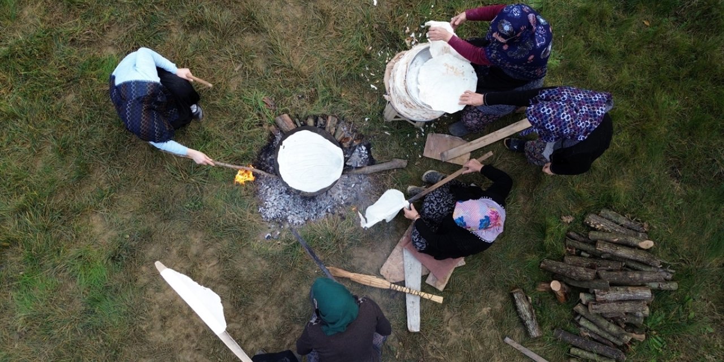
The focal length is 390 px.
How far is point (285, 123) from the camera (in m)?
4.477
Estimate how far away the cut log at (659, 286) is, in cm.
460.5
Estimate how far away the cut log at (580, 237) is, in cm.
468.4
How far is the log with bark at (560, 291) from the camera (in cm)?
461.7
